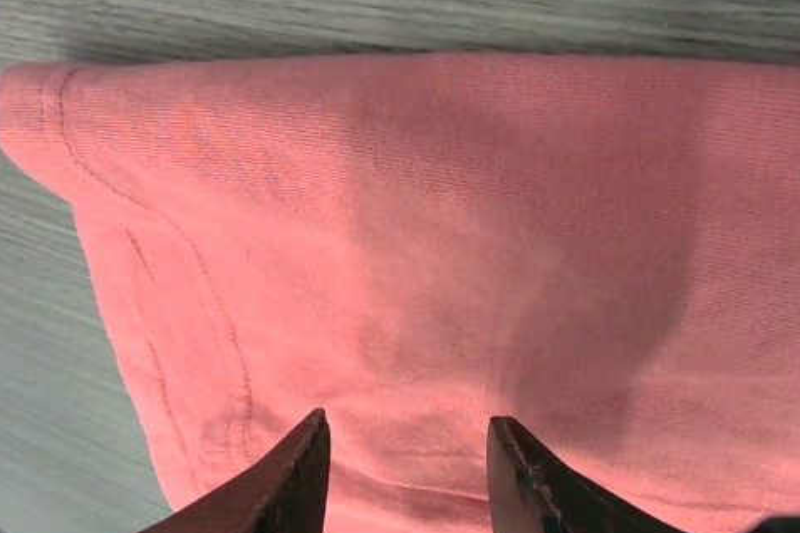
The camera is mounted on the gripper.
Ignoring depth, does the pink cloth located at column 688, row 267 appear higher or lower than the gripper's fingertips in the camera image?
Higher.

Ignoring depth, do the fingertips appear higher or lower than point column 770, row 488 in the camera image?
Higher.

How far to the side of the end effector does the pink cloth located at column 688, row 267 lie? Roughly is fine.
5 cm right.

